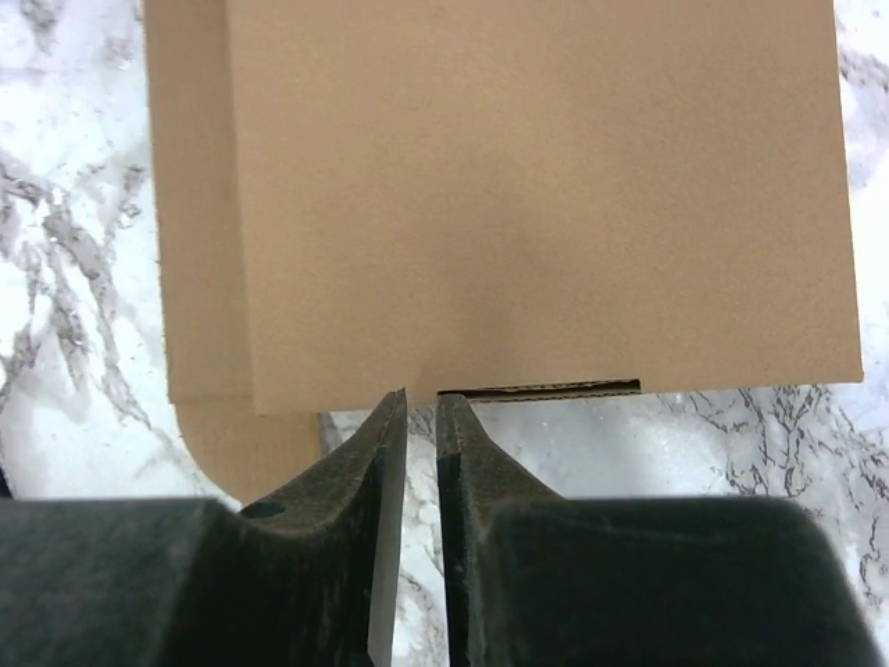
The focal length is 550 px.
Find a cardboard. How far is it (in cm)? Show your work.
Location: (517, 193)
Edges: (241, 207), (845, 174)
Size in the image = √((845 − 241)² + (207 − 174)²) = 605 px
True size ≈ 18.3 cm
Distance = focal length × true size / size in the image = 550 × 18.3 / 605 = 16.6 cm
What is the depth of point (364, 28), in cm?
17.0
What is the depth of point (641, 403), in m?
0.219
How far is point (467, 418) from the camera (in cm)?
12.0
